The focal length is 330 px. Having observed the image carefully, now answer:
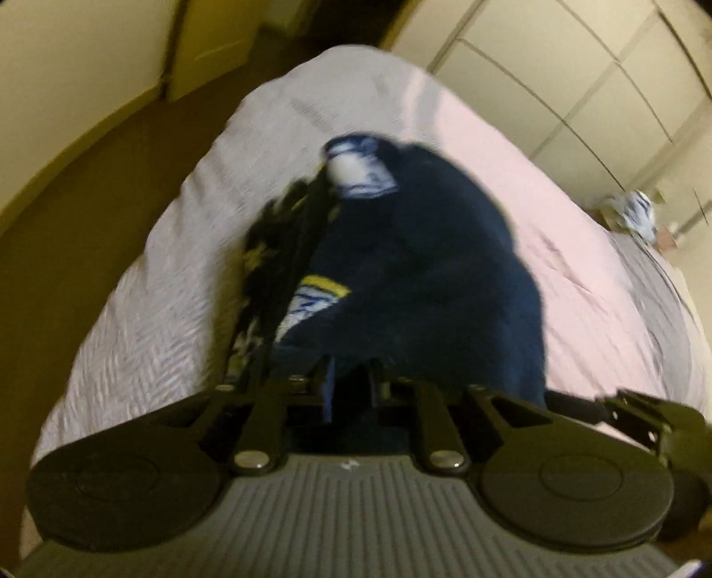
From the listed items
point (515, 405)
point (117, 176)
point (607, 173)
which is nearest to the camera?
point (515, 405)

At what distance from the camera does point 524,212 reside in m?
0.65

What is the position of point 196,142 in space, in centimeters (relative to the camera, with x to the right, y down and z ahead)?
(-57.1, -53.1, 104.3)

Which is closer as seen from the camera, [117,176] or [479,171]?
[479,171]

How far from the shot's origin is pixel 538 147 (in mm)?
1735

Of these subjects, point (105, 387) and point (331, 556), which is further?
point (105, 387)

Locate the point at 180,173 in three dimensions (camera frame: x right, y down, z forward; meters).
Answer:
(-0.565, -0.373, 0.947)

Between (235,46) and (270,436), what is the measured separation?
176.8 centimetres

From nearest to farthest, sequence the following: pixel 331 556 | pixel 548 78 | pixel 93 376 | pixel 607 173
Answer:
pixel 331 556 < pixel 93 376 < pixel 548 78 < pixel 607 173

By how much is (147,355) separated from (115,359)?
2.5cm

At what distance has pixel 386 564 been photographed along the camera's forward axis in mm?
36

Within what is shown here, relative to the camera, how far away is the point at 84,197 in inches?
28.58

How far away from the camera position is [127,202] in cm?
80.2

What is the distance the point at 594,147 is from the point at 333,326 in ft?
7.84

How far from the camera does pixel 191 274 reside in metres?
0.24

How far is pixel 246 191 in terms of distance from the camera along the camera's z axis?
0.32 meters

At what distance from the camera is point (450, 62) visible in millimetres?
1462

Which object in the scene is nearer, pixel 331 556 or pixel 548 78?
pixel 331 556

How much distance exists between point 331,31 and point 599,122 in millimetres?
2005

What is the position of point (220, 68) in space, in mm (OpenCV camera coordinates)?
(-639, -1067, 1268)

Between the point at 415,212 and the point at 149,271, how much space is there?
201mm

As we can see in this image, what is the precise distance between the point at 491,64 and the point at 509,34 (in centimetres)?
23.1

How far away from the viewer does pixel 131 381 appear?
17.5 centimetres
